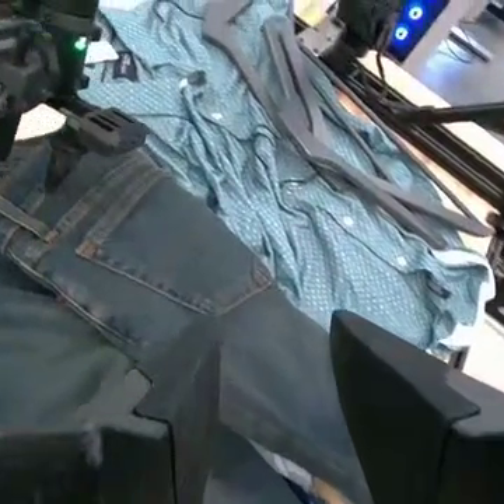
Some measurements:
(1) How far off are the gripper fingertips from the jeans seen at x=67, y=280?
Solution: about 32.4cm
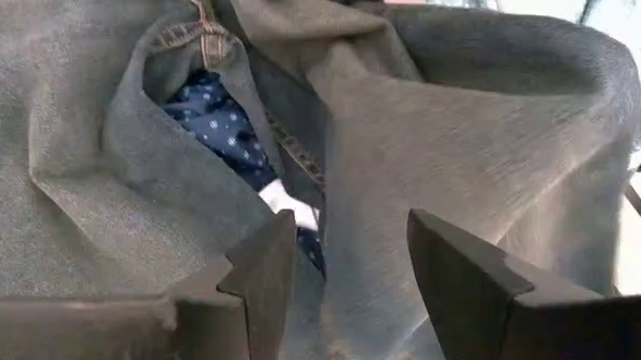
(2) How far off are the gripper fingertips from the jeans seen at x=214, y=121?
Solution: about 15.8cm
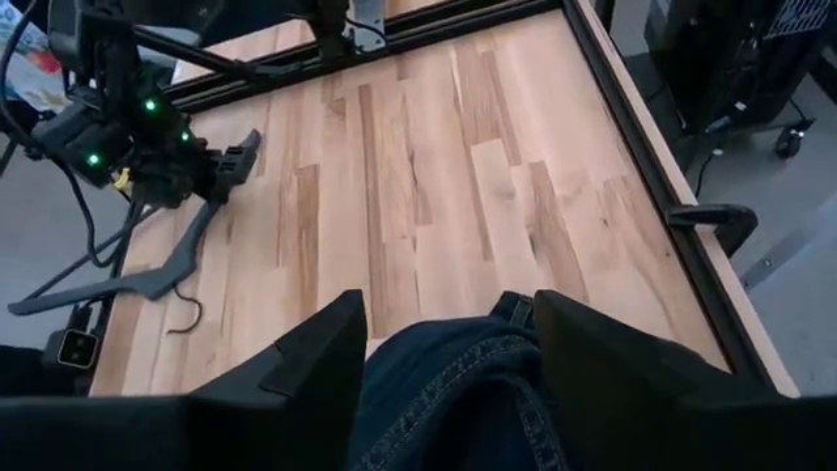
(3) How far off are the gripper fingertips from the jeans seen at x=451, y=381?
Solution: about 10.5cm
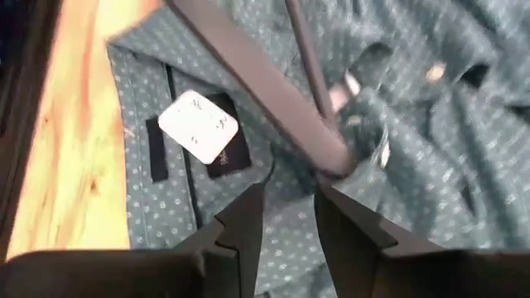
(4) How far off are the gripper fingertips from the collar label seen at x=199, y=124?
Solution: about 11.0cm
